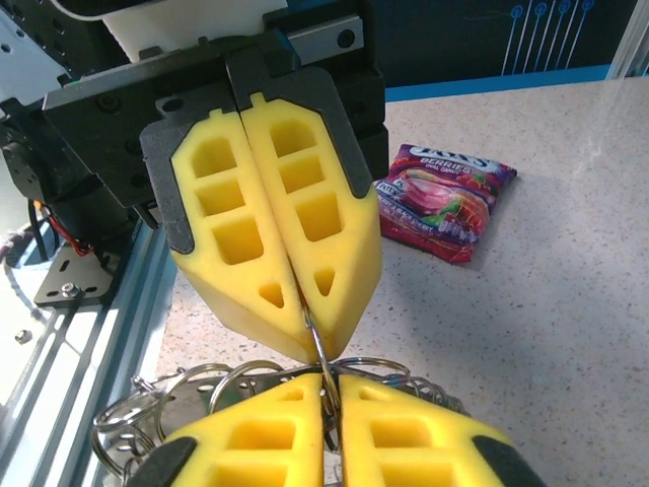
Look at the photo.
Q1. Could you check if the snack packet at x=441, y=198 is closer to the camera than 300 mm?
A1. no

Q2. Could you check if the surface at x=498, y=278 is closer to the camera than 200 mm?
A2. no

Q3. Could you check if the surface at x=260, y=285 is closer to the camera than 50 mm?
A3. no

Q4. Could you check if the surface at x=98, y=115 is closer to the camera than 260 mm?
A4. yes

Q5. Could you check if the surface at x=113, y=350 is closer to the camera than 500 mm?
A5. yes

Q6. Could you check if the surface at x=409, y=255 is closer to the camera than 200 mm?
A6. no

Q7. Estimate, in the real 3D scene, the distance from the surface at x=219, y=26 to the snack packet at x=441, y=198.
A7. 306 mm

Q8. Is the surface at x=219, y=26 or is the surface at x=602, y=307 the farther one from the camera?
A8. the surface at x=602, y=307

